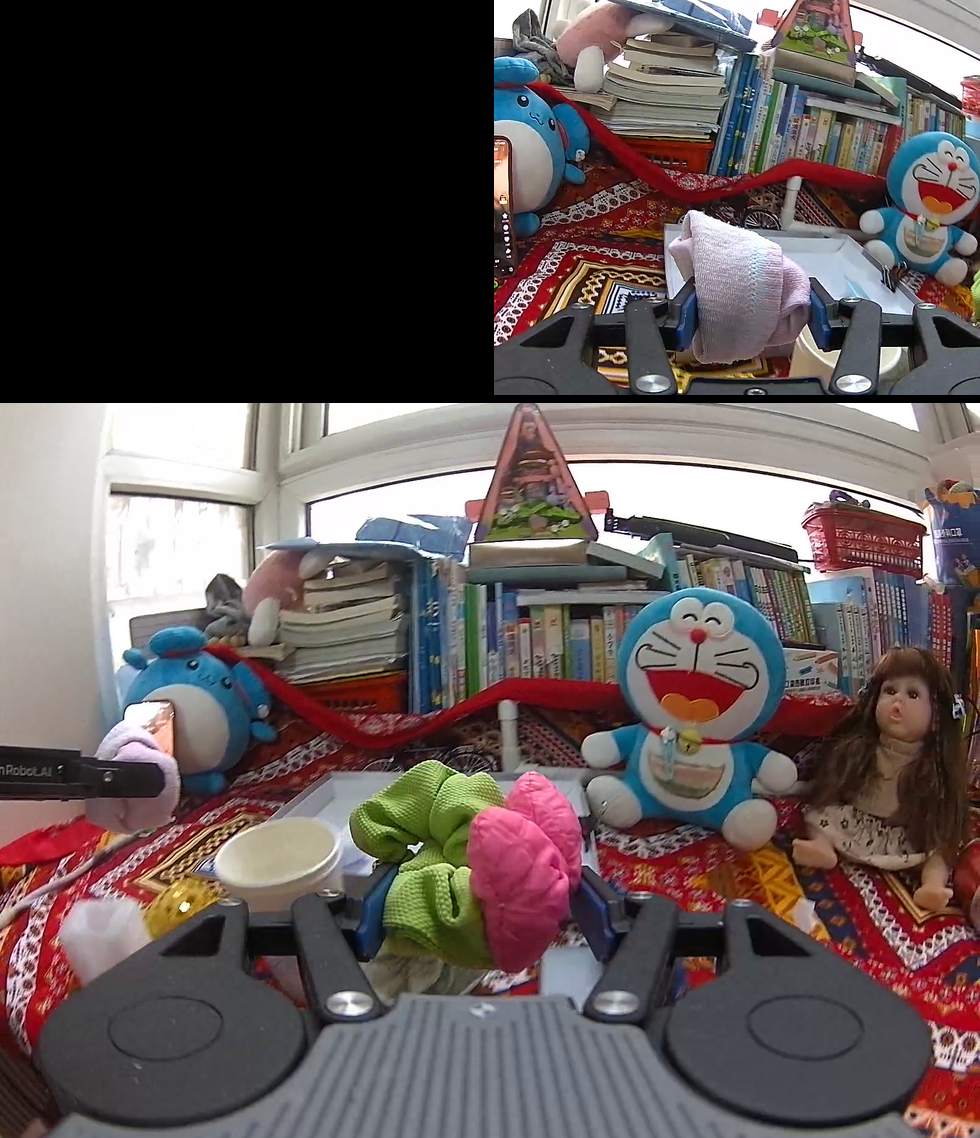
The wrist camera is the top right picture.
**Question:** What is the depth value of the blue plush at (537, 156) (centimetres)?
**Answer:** 39.0 centimetres

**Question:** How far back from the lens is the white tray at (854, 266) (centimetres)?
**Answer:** 50.3 centimetres

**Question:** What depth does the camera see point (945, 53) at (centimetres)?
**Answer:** 75.0 centimetres

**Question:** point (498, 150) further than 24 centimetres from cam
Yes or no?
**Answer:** yes

